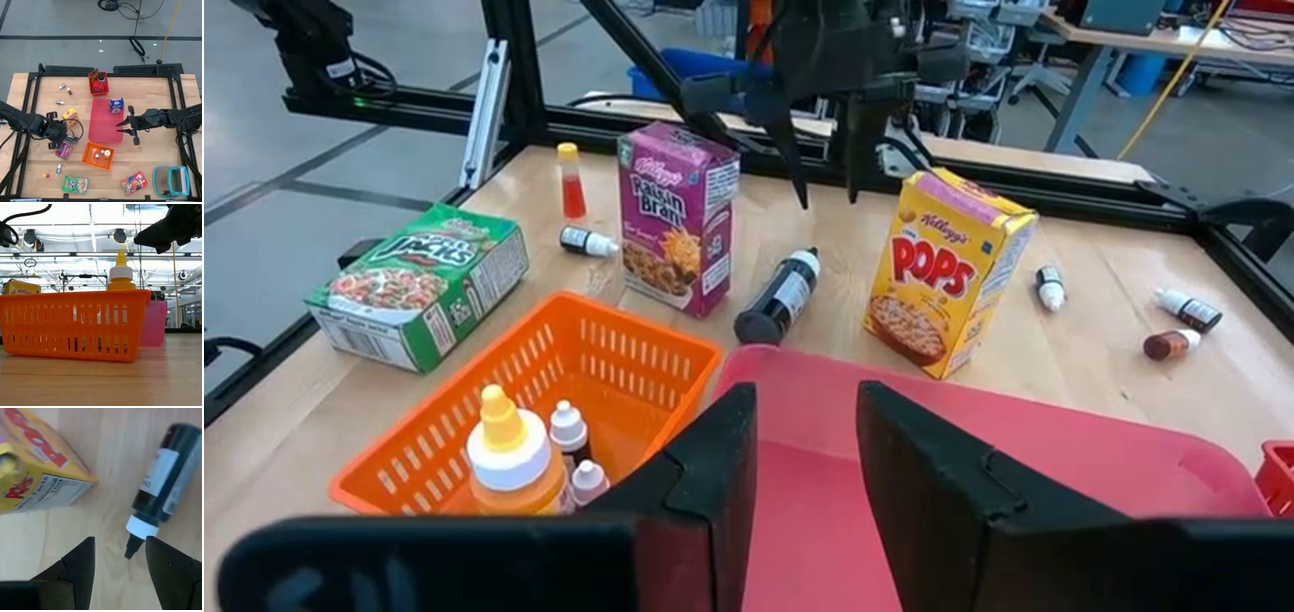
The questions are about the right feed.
Depth reading at the pink-purple Raisin Bran carton located at x=673, y=215?
36.4 centimetres.
Could you tell me the width of the pink-purple Raisin Bran carton located at x=673, y=215?
7.7 centimetres.
What distance separates the yellow-capped squeeze bottle located at x=511, y=451 from the camera?
19.6 centimetres.
The pink-purple Raisin Bran carton located at x=673, y=215 length?
13.0 centimetres.
